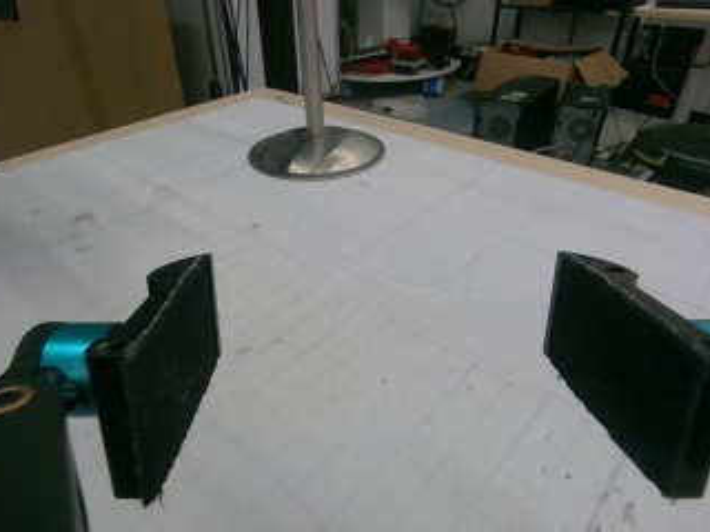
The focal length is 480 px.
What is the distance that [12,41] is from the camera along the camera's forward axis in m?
1.51

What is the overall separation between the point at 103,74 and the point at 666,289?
6.494ft

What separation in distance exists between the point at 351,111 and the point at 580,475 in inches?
20.94

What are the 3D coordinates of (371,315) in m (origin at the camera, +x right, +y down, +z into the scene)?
(0.010, 0.031, 0.303)

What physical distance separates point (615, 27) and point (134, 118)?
2777 mm

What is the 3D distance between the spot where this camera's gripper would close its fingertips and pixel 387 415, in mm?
146

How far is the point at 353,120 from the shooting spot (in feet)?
2.02

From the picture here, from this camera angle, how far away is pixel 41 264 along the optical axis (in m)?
0.35

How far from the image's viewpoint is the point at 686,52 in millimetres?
2343

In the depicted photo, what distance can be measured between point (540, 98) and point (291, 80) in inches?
35.03

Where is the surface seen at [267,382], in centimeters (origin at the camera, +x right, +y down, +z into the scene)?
(-4.8, 6.3, 25.9)

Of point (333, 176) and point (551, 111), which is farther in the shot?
point (551, 111)

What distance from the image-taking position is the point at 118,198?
1.453 feet

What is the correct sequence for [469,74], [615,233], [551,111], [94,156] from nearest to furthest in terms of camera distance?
[615,233] → [94,156] → [551,111] → [469,74]

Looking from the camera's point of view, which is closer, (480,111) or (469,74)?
(480,111)

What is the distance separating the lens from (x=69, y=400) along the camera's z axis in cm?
7.0

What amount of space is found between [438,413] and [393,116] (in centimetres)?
267.7

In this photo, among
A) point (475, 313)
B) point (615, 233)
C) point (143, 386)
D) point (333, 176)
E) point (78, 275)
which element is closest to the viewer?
point (143, 386)

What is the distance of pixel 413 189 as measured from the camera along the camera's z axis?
44.9 centimetres

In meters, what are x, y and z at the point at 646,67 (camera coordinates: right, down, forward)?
(1.482, -1.012, 2.508)

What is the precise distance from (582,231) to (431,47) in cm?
324.4

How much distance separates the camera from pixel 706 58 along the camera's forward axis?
5.362ft

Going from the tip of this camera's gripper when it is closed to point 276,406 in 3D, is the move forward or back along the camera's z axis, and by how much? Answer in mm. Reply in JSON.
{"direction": "forward", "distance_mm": 132}

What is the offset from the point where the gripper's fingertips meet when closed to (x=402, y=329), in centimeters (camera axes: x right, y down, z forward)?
(2.5, 3.2, 18.1)

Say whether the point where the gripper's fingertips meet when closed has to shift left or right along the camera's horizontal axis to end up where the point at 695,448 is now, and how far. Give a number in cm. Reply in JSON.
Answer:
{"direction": "right", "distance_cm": 4.4}

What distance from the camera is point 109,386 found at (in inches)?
2.56

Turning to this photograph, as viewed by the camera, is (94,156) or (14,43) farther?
(14,43)
